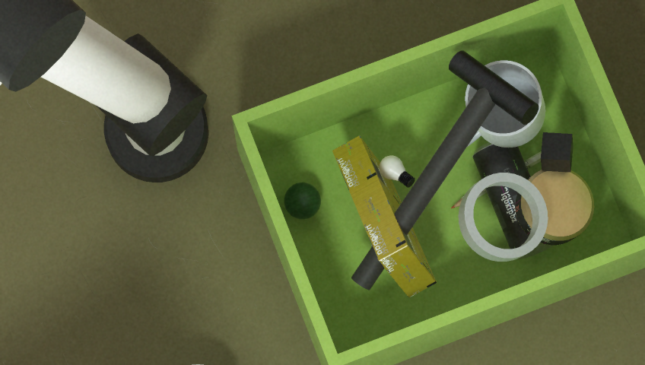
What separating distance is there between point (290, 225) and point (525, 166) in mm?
280

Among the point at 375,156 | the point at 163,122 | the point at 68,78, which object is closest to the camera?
the point at 68,78

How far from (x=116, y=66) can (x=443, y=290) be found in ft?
1.99

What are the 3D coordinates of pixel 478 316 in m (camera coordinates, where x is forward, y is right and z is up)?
(2.551, 0.170, -0.146)

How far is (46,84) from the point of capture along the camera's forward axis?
2.75 m

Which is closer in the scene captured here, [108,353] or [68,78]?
[68,78]

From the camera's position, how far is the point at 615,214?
270.9 cm

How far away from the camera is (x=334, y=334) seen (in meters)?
2.68

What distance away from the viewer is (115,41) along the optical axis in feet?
7.39

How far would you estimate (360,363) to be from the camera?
8.354 feet

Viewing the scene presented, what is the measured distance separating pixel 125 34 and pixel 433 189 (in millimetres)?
445

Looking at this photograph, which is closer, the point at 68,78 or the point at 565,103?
the point at 68,78

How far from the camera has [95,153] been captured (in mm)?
2729

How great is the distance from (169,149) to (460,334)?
39.4 cm

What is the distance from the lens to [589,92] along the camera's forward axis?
2.63 meters

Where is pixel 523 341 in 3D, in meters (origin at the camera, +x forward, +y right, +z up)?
(2.682, 0.231, -0.183)

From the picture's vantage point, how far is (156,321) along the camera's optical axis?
105.84 inches

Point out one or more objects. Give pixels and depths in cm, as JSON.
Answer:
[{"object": "ball", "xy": [302, 201], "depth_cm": 267.1}, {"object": "box", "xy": [381, 217], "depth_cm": 257.3}]
